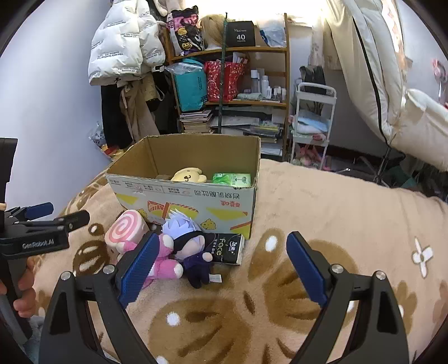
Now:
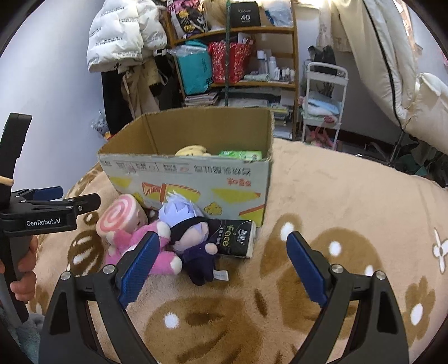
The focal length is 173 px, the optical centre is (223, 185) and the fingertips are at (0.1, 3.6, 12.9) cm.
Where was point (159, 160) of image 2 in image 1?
[165, 184]
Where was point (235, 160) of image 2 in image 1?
[227, 187]
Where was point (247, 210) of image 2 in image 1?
[236, 225]
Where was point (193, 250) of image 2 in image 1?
[192, 259]
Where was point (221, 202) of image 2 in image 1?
[215, 218]
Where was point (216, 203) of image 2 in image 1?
[211, 220]
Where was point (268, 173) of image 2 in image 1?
[254, 197]
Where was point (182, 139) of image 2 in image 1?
[180, 161]
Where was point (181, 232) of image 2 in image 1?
[182, 243]
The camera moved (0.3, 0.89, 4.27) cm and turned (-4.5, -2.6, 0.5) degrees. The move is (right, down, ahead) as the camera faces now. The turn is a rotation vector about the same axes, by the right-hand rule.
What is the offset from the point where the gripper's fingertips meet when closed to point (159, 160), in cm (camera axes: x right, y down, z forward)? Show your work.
Match in image 1: (165, 184)
Lens distortion: too large to triangulate
Estimated depth ≈ 17.3 cm
Right of the camera ≈ -6.8 cm
Down from the camera ≈ -2.7 cm
From the fingertips = (right, down, depth) - fingertips = (-6.8, -2.7, 17.3) - (0.1, 3.6, 12.9) = (-6.9, -6.3, 4.4) cm
Between the fingers? no
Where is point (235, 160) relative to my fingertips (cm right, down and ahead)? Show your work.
Match in image 1: (227, 187)
Lens distortion: small
With the camera's turn undone = (227, 187) rotated by (4.5, 2.6, -0.5) degrees = (235, 173)
Parallax in y = 173 - 160 = 13 px
Pixels from centre = 173 - 185 = -12 px
Depth = (focal length × move down - pixels from centre × move ahead) / parallax = (173 × 0.89 - (-12) × 4.27) / 13 = (153.97 - (-51.24)) / 13 = 205.21 / 13 = 15.8 cm
Right of the camera = (x - centre x) × depth / focal length = (235 - 223) × 15.8 / 173 = 1.1 cm
Down from the camera = (y - centre y) × depth / focal length = (160 - 185) × 15.8 / 173 = -2.3 cm
From the fingertips = (right, down, depth) - fingertips = (1.1, -2.3, 15.8) - (0.1, 3.6, 12.9) = (1.0, -5.9, 2.9) cm
Between the fingers? no
